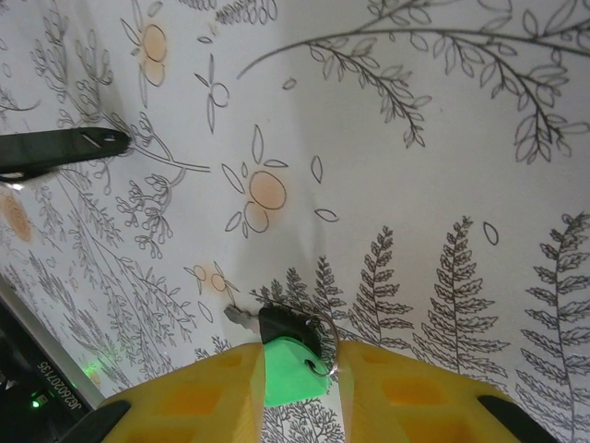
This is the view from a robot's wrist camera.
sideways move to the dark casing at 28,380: 18.6 centimeters to the left
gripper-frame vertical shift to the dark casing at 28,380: 13.1 centimeters down
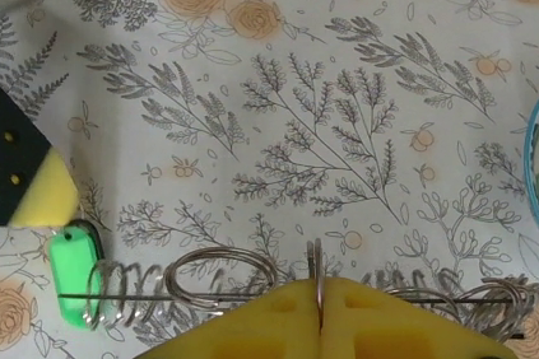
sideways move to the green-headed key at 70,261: 11.3 centimeters to the left
